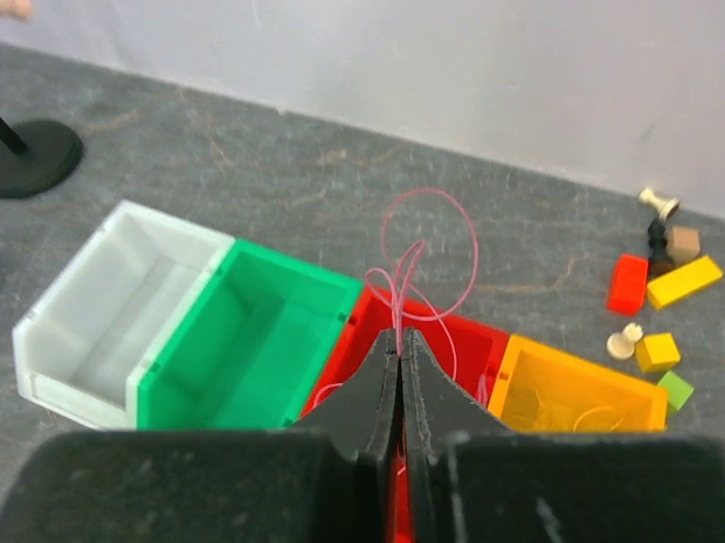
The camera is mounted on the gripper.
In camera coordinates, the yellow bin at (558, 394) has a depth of 41.4 cm.
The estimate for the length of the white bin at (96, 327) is 18.4 cm.
